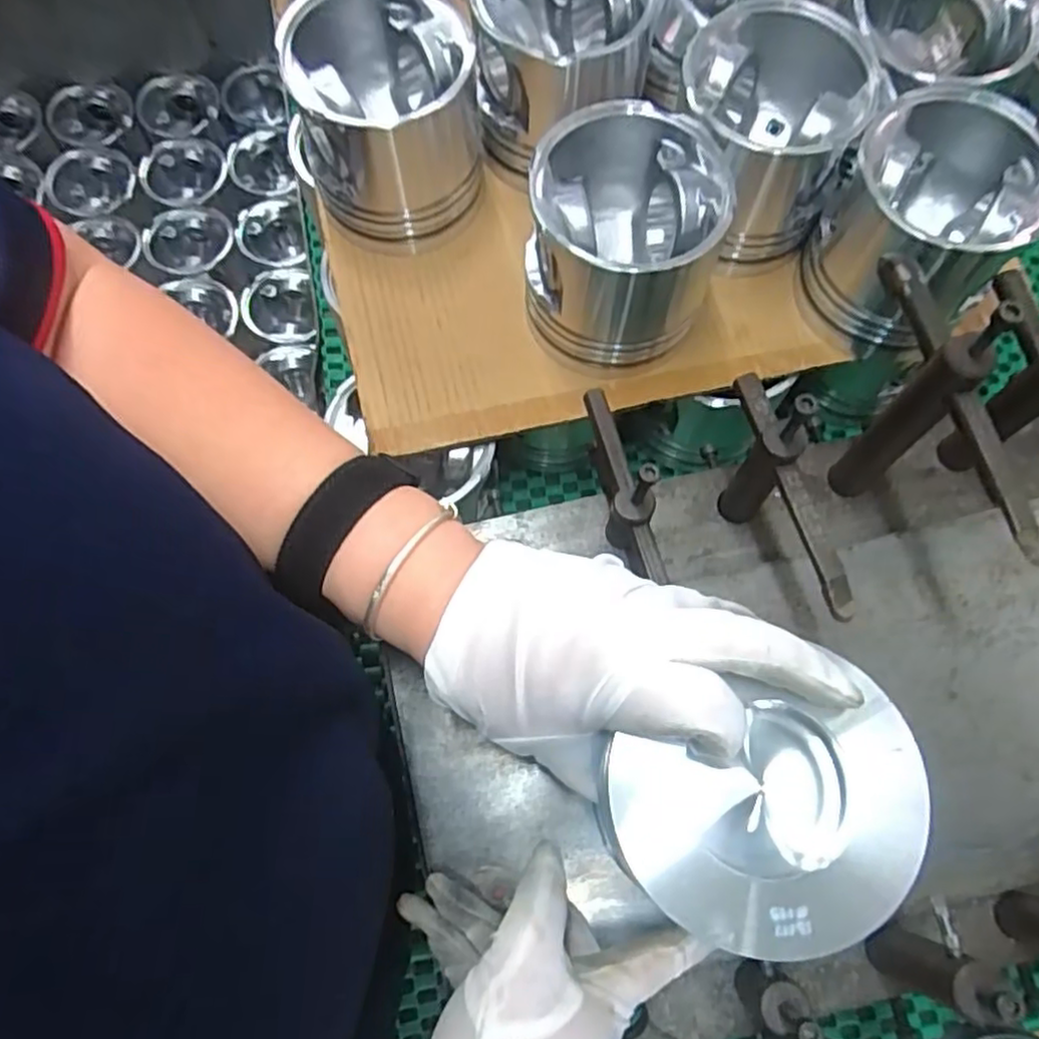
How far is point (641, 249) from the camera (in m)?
0.366
